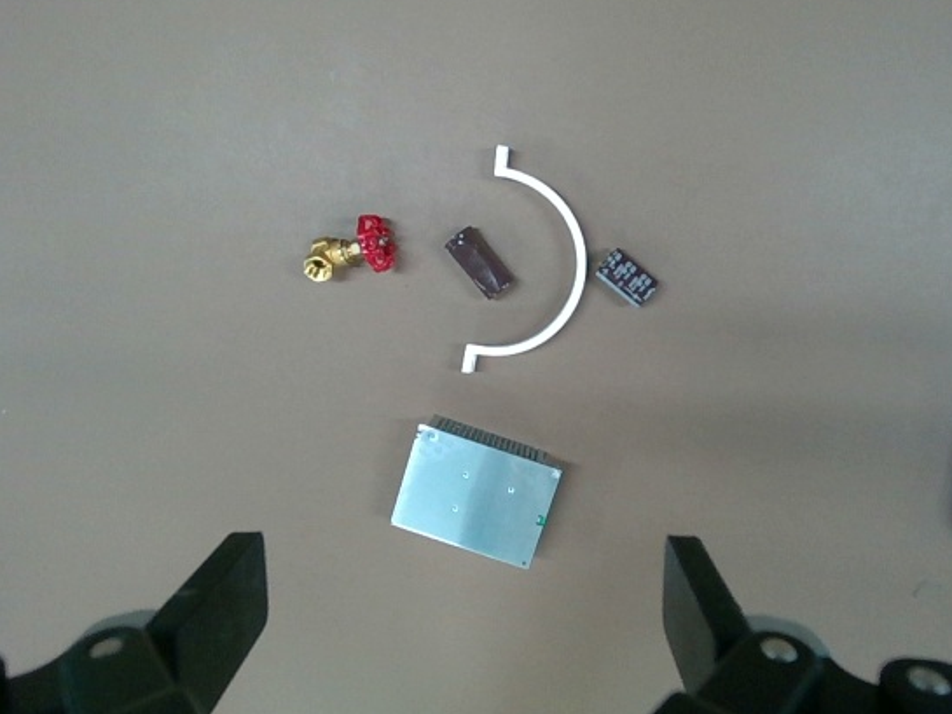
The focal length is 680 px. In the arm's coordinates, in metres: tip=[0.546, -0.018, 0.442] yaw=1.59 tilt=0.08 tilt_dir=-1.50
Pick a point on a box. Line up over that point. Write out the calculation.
Box: at (476, 494)
Where the gripper would land: (533, 342)
Error right in the picture ≈ -0.052 m
Error up in the picture ≈ -0.132 m
Picture right, in the arm's axes = (cos(yaw), sin(yaw)) = (cos(1.59), sin(1.59)) = (-0.019, 1.000)
Picture up, in the arm's axes = (-sin(yaw), cos(yaw)) = (-1.000, -0.019)
Move = error right * picture right + error up * picture up = -0.052 * (-0.019, 1.000) + (-0.132) * (-1.000, -0.019) = (0.133, -0.049) m
Target = tip + move = (0.546, -0.018) + (0.133, -0.049) = (0.679, -0.067) m
Distance to move = sqrt(0.133^2 + (-0.049)^2) = 0.142 m
Lined up before the move (within 0.02 m)? 0.142 >= 0.02, so no
